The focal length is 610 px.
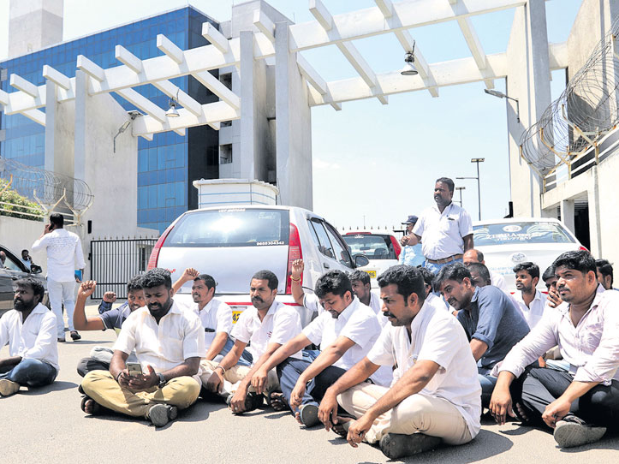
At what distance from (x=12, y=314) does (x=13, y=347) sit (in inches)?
11.8

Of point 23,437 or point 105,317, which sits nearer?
point 23,437

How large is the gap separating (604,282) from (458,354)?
9.87 ft

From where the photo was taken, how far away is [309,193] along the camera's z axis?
22.4 meters

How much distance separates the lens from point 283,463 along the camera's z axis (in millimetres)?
3415

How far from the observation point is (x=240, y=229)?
20.8 feet

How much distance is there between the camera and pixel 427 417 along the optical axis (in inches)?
132

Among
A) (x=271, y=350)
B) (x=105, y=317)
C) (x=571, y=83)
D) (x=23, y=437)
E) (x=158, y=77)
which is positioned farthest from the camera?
(x=158, y=77)

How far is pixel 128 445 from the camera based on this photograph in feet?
12.5

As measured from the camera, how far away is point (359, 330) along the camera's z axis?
167 inches

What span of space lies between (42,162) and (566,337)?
5078cm

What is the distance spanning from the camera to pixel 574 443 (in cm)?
353

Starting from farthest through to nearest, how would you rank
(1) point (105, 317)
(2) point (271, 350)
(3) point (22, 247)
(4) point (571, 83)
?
(3) point (22, 247) > (4) point (571, 83) > (1) point (105, 317) > (2) point (271, 350)

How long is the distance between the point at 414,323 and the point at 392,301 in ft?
0.59

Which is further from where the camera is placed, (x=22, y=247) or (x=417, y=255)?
(x=22, y=247)

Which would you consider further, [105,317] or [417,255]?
[417,255]

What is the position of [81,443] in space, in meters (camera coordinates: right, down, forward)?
(-1.43, 1.33, 3.84)

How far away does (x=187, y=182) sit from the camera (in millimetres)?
44782

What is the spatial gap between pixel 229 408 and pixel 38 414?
1431 mm

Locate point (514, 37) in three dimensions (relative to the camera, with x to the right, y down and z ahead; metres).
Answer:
(6.16, -5.84, 18.26)

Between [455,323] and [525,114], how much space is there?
50.1 feet

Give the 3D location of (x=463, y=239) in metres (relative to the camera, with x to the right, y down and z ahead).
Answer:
(1.77, 0.08, 7.02)

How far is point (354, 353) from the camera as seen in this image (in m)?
4.50
